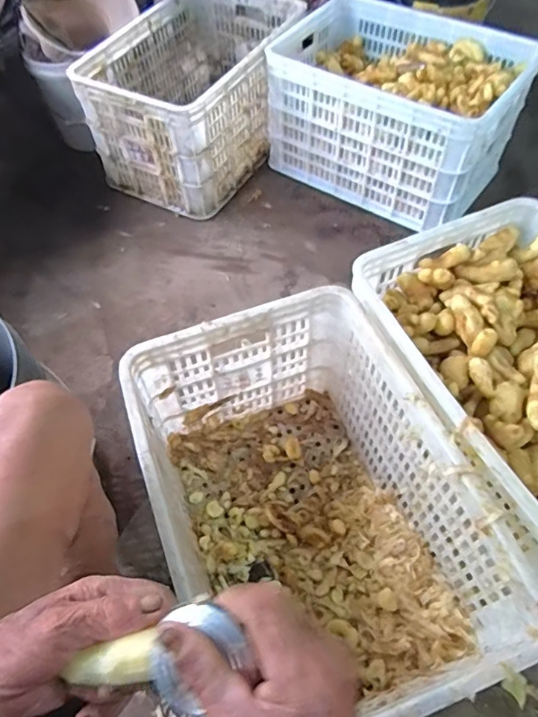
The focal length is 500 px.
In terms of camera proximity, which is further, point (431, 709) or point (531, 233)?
point (531, 233)

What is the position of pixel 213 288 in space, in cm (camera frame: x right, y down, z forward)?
(-13.2, -16.0, 117.9)

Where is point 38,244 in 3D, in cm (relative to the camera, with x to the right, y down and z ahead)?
(-59.6, -29.3, 129.5)

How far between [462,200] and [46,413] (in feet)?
3.559

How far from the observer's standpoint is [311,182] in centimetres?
136.2

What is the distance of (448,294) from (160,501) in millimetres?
574

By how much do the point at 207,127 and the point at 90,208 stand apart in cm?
41.3

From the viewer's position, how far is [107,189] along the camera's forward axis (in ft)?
4.527

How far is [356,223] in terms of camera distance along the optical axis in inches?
51.40

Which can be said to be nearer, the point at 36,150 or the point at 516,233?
the point at 516,233

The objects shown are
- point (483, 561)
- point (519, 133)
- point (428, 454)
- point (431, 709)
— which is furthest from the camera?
point (519, 133)

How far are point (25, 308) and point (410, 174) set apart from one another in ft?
3.048

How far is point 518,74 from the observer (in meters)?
1.113

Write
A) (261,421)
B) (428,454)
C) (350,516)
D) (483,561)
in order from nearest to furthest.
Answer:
(483,561)
(428,454)
(350,516)
(261,421)

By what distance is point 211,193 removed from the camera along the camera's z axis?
1.266m

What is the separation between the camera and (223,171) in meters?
1.277

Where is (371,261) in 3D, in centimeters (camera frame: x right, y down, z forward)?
(15.8, -14.9, 80.0)

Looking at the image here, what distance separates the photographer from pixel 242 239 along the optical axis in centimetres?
125.7

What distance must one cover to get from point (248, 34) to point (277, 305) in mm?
1150

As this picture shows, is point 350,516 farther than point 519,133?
No

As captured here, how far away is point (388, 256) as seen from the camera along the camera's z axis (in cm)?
81.1

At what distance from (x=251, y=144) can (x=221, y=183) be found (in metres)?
0.163

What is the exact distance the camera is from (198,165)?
1195mm
